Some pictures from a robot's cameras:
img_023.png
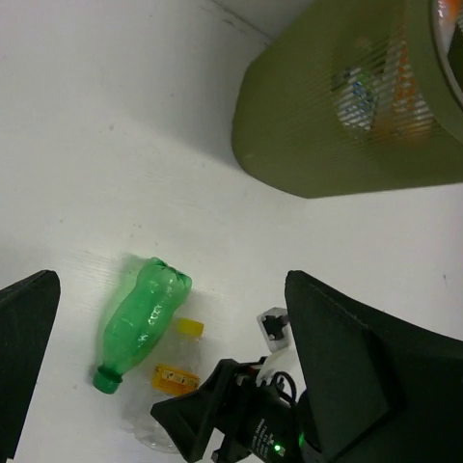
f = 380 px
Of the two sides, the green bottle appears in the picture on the left.
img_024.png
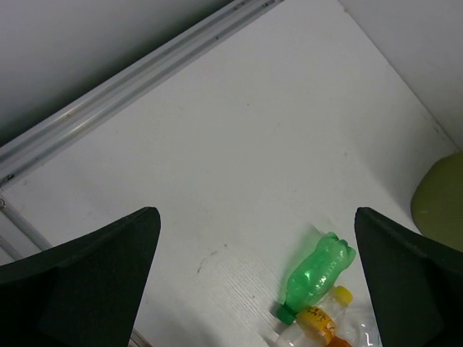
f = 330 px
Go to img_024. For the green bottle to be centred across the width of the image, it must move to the left.
